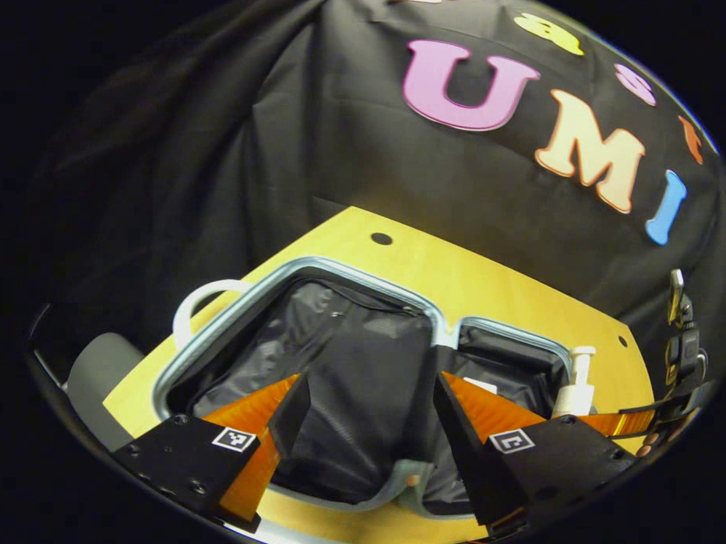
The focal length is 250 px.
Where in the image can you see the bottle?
[576, 388]

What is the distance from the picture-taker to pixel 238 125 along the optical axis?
56.4 centimetres

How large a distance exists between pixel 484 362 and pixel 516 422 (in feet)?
0.93

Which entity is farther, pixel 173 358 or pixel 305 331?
pixel 305 331

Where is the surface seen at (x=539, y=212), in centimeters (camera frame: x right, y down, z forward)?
(46.2, -18.1, 52.1)

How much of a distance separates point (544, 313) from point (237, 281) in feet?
2.12

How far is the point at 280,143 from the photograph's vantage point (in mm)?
648

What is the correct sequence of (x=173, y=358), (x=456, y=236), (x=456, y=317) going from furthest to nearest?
(x=456, y=236), (x=456, y=317), (x=173, y=358)

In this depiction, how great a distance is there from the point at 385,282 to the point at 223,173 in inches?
25.63

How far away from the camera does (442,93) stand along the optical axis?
440 millimetres

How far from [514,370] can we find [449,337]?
0.16 metres

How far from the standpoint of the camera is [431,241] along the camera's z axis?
0.65m

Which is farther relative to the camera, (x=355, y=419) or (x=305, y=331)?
(x=305, y=331)

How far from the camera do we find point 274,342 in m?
0.26

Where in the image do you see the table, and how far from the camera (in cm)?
[501,287], 53.9 cm

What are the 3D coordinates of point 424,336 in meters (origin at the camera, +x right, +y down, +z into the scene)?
(0.078, 0.093, 0.298)

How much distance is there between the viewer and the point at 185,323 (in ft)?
0.70

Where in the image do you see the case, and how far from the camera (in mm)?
(220, 333), 213 mm

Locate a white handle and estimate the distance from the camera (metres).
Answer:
(206,294), 0.254 metres

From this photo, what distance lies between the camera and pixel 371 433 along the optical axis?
189mm

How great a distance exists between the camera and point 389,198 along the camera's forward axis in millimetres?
672
